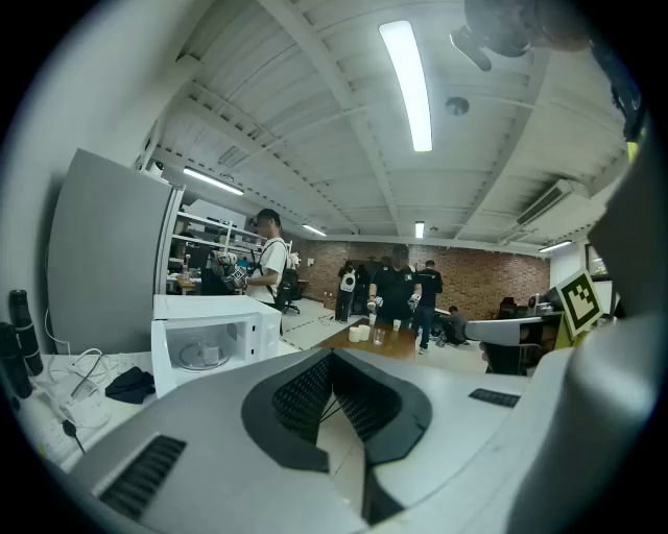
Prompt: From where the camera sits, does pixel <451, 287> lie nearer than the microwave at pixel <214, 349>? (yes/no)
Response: no

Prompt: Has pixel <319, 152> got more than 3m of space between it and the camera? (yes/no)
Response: no

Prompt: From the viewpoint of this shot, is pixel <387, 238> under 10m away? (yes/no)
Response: yes

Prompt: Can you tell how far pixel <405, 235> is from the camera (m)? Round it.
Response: about 4.9m

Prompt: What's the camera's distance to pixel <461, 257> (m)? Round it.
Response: about 4.0m

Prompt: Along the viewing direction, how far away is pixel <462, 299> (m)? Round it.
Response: about 3.9m

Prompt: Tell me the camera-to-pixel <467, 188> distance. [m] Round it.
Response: about 2.1m

